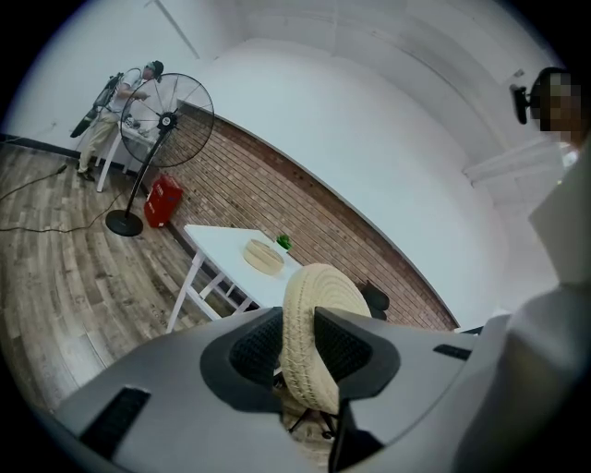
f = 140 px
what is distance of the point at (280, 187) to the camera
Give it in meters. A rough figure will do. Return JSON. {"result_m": 1.24}
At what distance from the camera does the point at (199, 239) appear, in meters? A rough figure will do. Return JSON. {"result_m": 0.49}
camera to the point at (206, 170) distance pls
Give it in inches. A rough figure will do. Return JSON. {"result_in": 51}
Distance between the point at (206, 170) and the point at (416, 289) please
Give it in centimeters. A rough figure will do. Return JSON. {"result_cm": 263}
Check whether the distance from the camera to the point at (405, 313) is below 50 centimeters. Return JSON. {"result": false}
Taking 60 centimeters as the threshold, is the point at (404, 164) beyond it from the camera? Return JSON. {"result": true}
